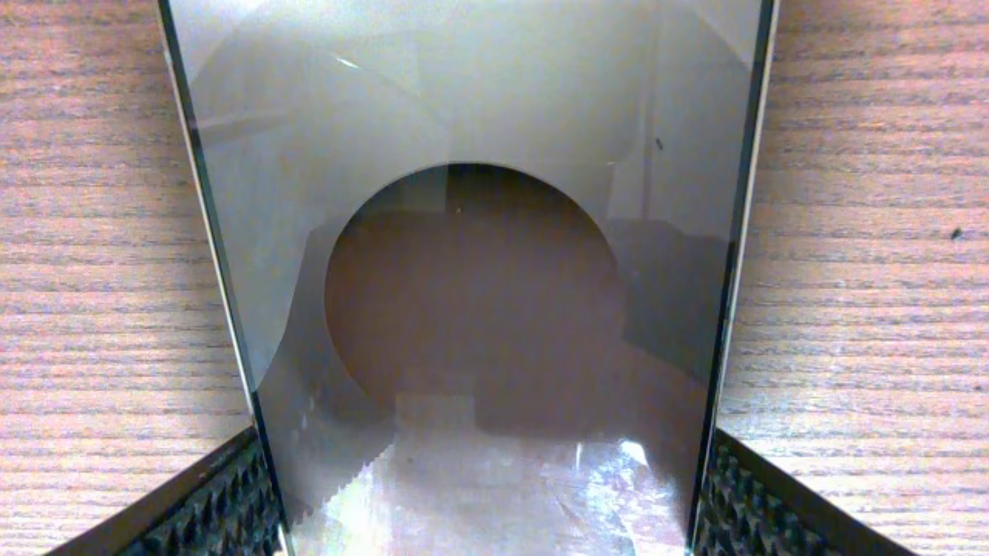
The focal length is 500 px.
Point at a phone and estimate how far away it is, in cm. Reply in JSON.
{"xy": [475, 159], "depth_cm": 6.9}
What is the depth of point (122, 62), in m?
0.074
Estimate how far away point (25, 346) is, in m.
0.090
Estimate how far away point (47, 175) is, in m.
0.080
